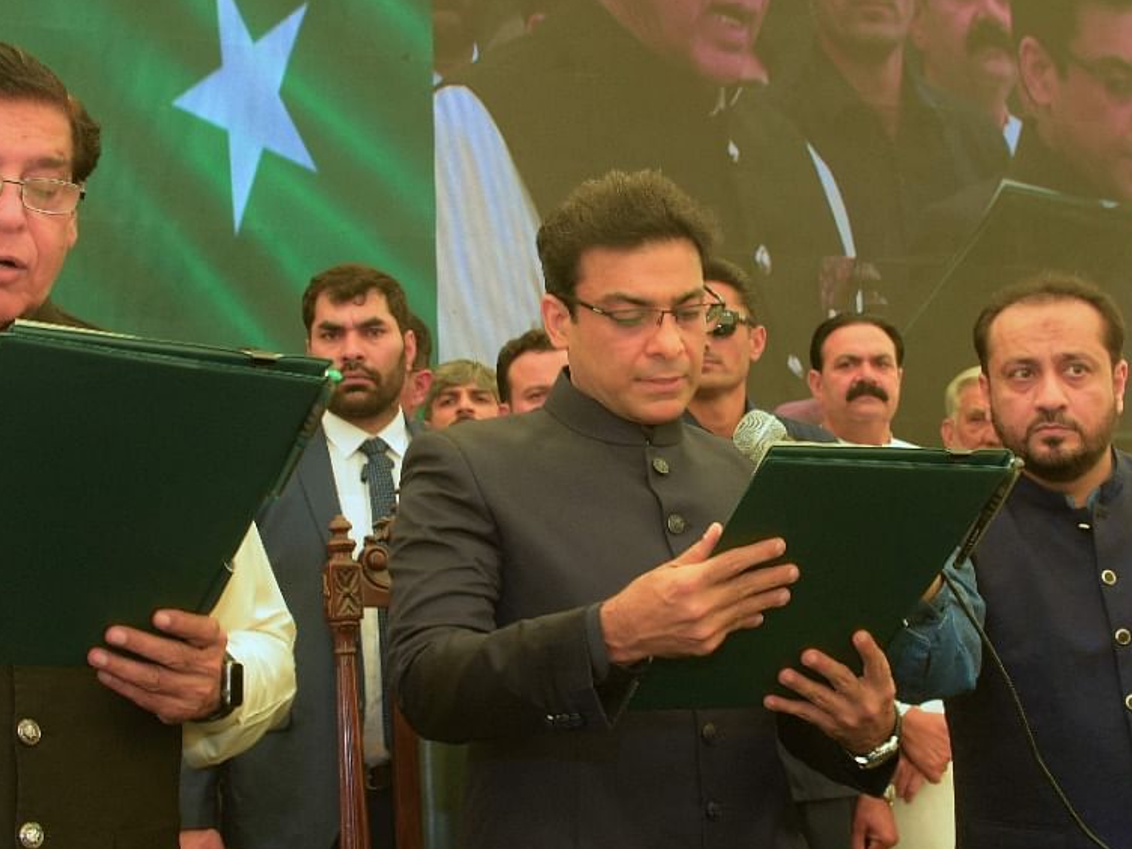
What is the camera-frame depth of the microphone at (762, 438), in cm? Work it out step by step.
Edge pixels: (738, 450), (781, 419)
True size across the line of sight ≈ 6.5 cm
Size in the image = √((781 − 738)² + (450 − 419)²) = 53 px
Focal length ≈ 1750 px
Depth = focal length × true size / size in the image = 1750 × 6.5 / 53 = 214.6 cm
